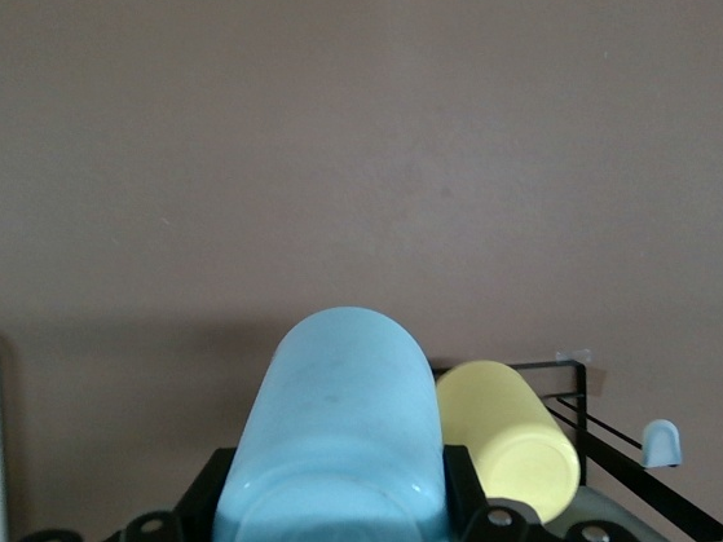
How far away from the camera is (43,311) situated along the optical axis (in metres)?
0.382

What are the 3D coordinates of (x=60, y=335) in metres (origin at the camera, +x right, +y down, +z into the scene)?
(-0.229, 0.049, 0.383)

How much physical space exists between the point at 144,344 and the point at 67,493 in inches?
5.11

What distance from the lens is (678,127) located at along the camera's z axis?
421mm

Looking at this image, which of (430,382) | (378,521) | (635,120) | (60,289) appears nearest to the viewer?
(378,521)

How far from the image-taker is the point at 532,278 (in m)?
0.416

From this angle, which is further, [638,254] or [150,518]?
[638,254]

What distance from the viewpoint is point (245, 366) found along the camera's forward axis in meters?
0.397

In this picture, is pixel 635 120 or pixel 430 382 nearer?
pixel 430 382

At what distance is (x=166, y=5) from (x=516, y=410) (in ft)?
1.237

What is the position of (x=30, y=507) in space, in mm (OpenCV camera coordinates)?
(-255, 182, 386)

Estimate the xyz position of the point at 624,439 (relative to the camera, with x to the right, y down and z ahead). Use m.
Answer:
(0.225, 0.144, 0.419)

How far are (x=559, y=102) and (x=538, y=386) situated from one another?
238mm

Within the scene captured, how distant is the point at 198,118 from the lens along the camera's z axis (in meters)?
0.387

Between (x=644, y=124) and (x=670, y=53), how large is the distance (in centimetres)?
6.4

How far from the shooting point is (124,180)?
384 mm

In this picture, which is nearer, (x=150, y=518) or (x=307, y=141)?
(x=150, y=518)

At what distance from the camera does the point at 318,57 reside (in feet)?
1.289

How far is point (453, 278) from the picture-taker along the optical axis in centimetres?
41.0

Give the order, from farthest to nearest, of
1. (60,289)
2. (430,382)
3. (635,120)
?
(635,120), (60,289), (430,382)

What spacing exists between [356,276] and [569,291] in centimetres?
18.2

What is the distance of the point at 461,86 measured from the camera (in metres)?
0.404

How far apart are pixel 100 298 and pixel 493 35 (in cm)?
37.3
